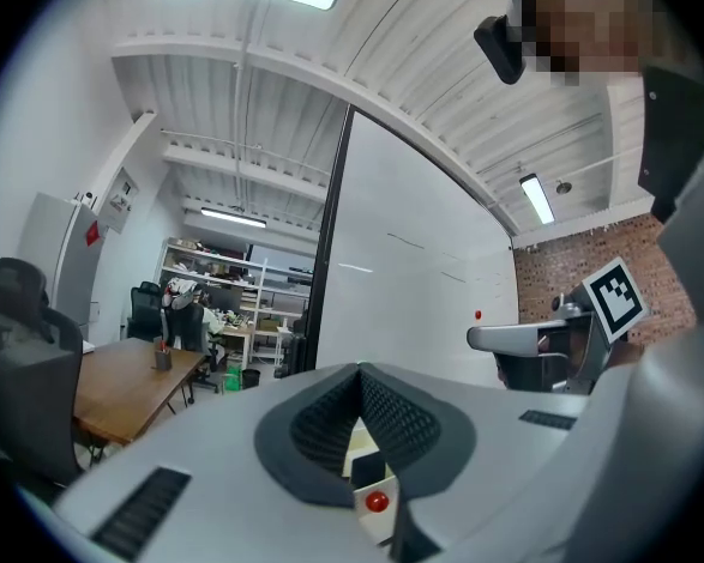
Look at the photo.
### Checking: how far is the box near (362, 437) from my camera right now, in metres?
It's 0.302 m away.

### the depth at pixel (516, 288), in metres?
It's 0.954 m away.

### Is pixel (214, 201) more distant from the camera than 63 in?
yes

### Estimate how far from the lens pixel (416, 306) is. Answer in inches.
I'd estimate 16.4 in.

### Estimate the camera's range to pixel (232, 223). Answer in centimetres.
It's 407.8 cm away.

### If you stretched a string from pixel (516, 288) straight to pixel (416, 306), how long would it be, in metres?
About 1.084 m.

